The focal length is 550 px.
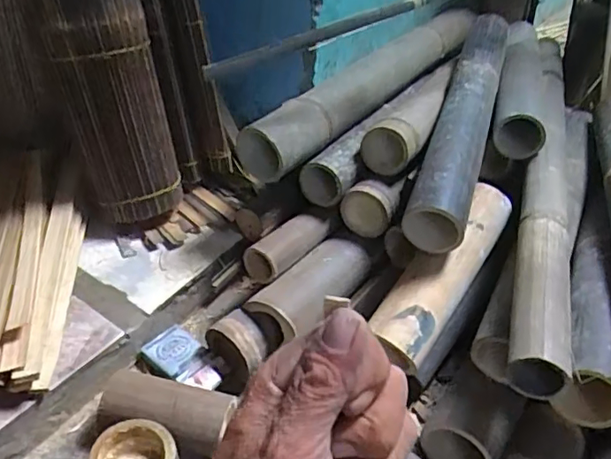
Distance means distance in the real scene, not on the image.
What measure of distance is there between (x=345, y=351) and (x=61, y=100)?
24.70 inches

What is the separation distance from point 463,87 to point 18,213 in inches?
23.11

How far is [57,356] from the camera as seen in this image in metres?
0.573

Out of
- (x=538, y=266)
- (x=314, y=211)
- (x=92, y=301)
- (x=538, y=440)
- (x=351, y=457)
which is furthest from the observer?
(x=314, y=211)

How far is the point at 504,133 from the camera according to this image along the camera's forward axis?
68.4 cm

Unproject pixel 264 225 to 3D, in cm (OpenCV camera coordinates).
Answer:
(-5.3, -0.6, 72.3)

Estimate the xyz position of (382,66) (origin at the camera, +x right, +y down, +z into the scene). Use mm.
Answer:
(115, -244, 808)

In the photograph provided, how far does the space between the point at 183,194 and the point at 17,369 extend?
312 mm

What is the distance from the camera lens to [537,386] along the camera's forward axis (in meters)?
0.452

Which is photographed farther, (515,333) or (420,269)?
(420,269)

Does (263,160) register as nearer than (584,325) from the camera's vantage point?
No

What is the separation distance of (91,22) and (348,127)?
336mm

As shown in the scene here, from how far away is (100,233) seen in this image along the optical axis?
0.734 m

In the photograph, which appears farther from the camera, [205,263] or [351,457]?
[205,263]

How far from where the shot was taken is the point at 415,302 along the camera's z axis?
0.578 meters

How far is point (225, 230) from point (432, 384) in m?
0.333

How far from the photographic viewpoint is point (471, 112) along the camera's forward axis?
27.24 inches

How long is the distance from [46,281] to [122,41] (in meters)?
0.284

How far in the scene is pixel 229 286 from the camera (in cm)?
73.4

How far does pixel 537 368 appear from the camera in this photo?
1.456ft

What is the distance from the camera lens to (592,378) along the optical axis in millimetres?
441

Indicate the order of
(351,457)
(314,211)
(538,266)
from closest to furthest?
(351,457)
(538,266)
(314,211)

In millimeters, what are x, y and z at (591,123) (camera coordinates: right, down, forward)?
(436, -162, 811)
